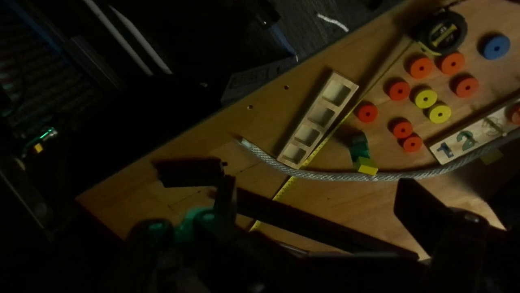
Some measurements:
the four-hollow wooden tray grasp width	5.7 cm
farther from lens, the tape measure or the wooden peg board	the wooden peg board
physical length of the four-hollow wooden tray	21.9 cm
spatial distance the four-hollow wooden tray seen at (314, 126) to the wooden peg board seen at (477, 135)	29.8 cm
